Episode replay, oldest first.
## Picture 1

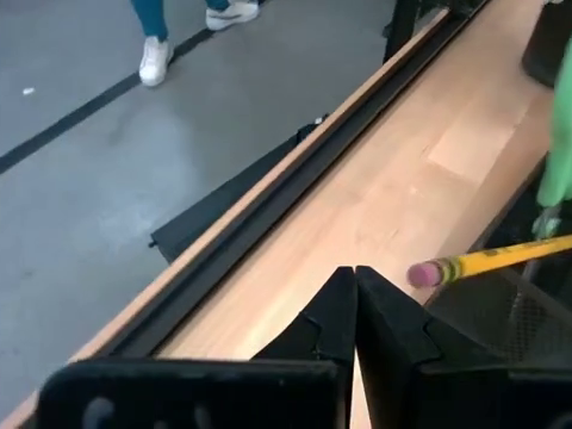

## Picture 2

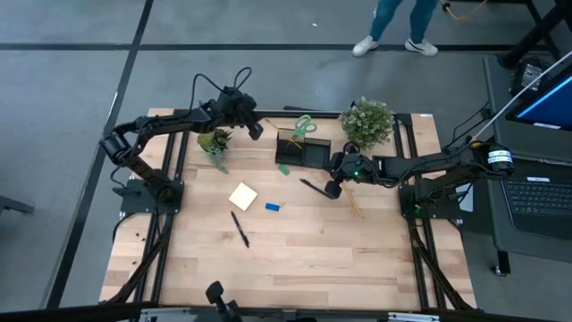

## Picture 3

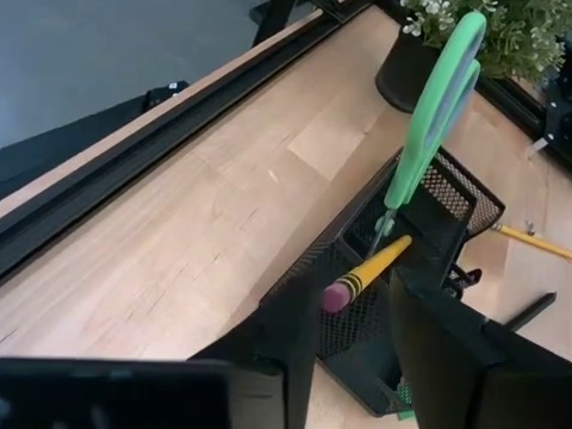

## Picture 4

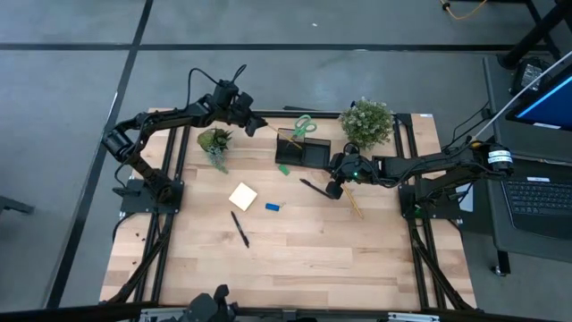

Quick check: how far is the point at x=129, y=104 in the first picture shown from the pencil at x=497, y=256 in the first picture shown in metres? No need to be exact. 1.6
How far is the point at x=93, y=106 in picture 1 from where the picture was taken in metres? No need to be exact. 1.5
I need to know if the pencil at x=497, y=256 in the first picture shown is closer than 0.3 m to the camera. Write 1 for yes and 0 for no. 1
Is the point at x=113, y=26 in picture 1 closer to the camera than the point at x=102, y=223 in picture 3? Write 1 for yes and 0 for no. 0
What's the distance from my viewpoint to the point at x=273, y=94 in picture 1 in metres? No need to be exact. 1.6
